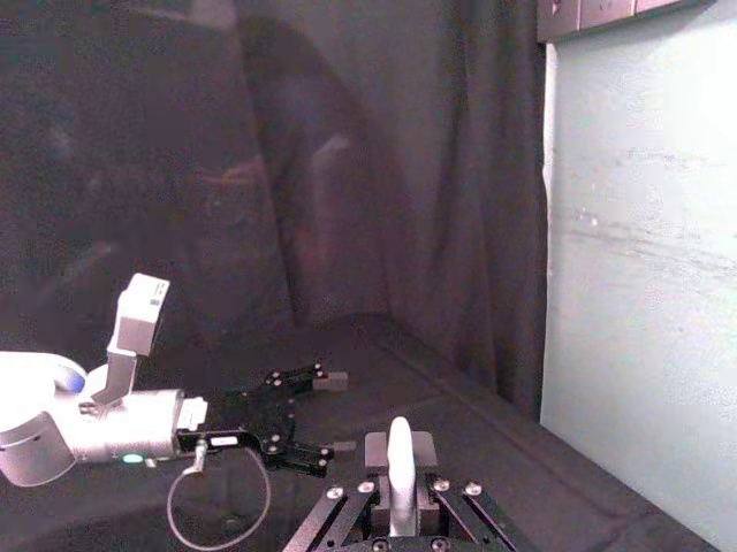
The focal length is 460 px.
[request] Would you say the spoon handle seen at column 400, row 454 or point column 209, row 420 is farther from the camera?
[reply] Point column 209, row 420
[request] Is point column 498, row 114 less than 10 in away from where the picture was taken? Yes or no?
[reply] No
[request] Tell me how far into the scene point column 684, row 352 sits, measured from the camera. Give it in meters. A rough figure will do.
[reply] ~0.67 m
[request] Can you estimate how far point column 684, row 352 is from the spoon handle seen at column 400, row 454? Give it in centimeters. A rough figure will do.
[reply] ~70 cm
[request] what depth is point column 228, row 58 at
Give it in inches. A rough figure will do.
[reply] ~27 in
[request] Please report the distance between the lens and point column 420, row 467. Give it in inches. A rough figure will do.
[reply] ~6 in
